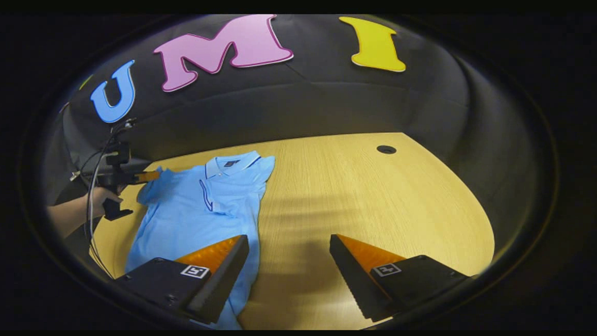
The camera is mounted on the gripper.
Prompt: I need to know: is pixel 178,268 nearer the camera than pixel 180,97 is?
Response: Yes

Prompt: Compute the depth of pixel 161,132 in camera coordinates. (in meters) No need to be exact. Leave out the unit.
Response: 0.47

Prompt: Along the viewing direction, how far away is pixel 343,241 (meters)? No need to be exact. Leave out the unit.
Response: 0.12

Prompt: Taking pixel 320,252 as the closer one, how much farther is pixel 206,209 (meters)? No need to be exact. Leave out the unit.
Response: 0.11

